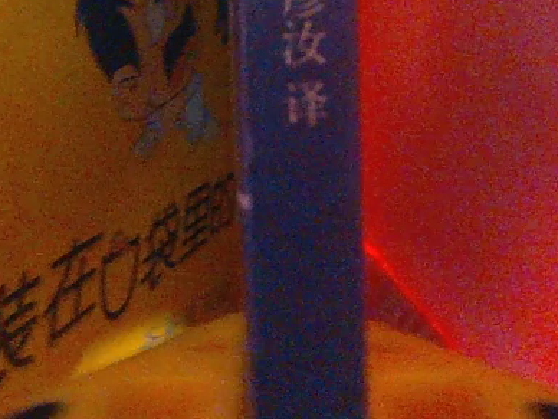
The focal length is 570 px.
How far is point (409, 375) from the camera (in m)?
0.07
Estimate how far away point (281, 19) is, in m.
0.05
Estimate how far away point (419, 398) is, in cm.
6.8
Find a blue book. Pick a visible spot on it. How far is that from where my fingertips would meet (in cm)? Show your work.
Where the fingertips would meet: pixel (296, 341), depth ≈ 9.4 cm
Blue book: pixel (294, 146), depth ≈ 5.4 cm
Ahead = object depth − fingertip depth = 5.4 − 9.4 = -4.0 cm
Right of the fingertips ≈ -0.1 cm
Down from the fingertips ≈ -3.3 cm
Straight-line distance = √(ahead² + right² + down²) = √((-4.0)² + (-0.1)² + (-3.3)²) = 5.2 cm
